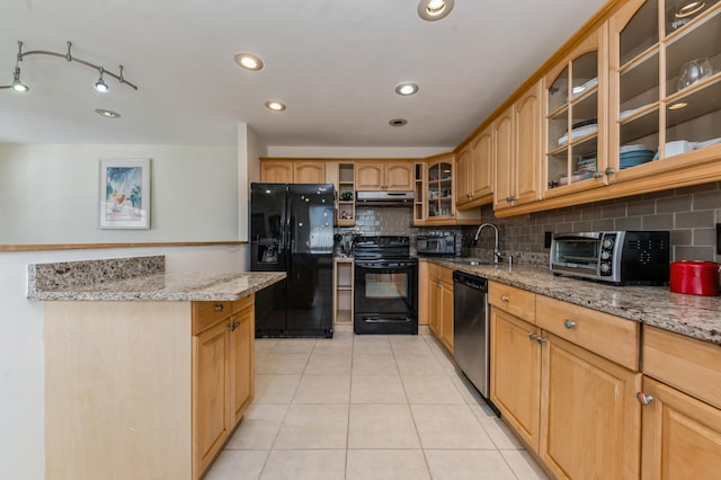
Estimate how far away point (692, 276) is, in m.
1.042
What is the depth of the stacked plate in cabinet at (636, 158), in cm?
126.4
